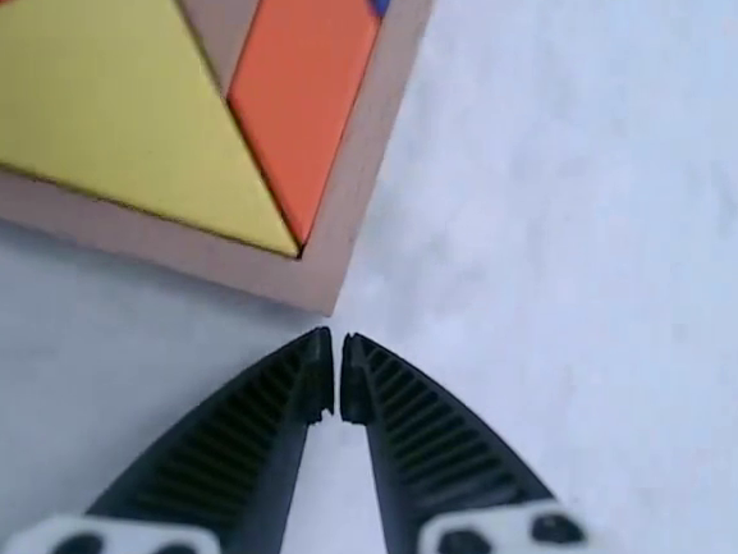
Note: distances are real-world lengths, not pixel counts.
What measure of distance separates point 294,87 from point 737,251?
119 mm

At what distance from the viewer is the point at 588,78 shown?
5.61 inches

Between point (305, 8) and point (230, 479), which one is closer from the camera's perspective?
point (230, 479)

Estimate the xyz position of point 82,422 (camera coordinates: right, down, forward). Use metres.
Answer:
(-0.060, 0.031, 0.122)

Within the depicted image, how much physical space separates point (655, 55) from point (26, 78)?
145 millimetres

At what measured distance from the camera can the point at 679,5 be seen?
0.482 ft

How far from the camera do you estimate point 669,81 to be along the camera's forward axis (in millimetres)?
147

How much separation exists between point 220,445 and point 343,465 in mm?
42

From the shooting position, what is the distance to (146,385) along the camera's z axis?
125 mm

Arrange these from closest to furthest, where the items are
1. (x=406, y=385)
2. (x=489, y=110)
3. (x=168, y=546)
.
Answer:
(x=168, y=546), (x=406, y=385), (x=489, y=110)

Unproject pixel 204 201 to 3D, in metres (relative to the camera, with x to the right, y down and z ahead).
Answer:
(-0.034, -0.016, 0.121)

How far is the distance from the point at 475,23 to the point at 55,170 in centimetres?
9.9

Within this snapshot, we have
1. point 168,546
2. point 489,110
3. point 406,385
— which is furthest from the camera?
point 489,110

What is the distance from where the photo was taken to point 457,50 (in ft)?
0.45

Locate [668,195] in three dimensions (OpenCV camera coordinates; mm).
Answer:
(76, -21, 145)

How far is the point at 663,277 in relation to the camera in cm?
14.4

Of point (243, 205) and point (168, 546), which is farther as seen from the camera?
point (243, 205)

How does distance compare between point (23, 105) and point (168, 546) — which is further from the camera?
point (23, 105)

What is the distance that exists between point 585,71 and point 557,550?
0.373 feet

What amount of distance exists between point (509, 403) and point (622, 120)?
0.248ft

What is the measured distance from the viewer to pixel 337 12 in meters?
0.13

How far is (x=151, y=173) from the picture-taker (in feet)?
0.39

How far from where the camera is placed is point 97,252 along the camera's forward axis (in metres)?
0.12
